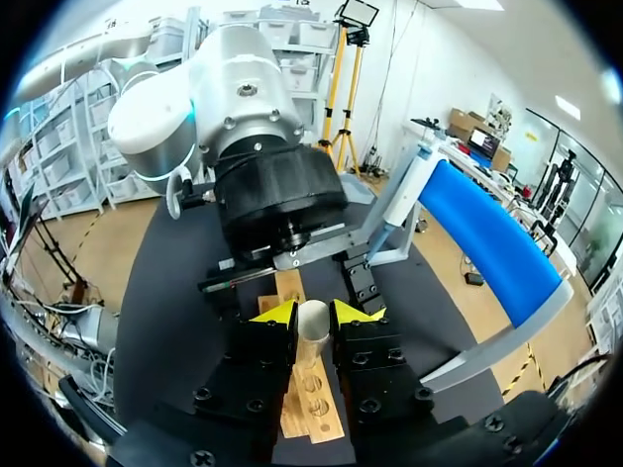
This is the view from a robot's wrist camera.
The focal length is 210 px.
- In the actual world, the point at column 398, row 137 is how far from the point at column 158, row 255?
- Around 291.1 cm
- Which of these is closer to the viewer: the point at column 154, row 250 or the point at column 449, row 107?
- The point at column 154, row 250
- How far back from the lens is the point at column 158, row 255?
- Around 38.4 cm
